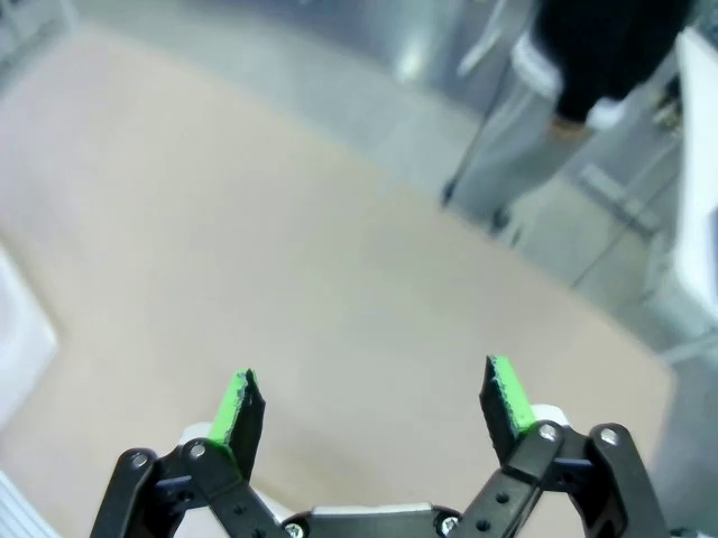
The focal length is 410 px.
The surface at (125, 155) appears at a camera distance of 48.1 centimeters.
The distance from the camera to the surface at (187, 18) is 178.9 centimeters.
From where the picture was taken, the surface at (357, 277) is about 46.0 centimeters away.
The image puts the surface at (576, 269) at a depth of 151.7 centimeters.
